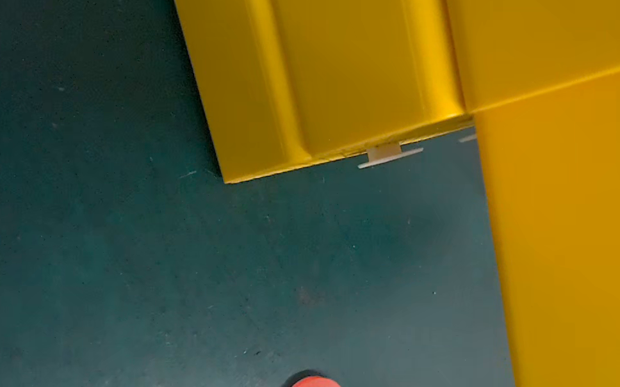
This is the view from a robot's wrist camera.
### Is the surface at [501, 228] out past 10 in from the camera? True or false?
False.

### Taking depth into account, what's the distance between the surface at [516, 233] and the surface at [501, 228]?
About 0.5 cm.

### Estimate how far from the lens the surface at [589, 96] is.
About 9.9 cm.

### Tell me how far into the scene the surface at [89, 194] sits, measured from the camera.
About 20.4 cm.

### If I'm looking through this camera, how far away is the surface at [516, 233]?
About 12.1 cm.

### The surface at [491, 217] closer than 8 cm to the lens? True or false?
False.

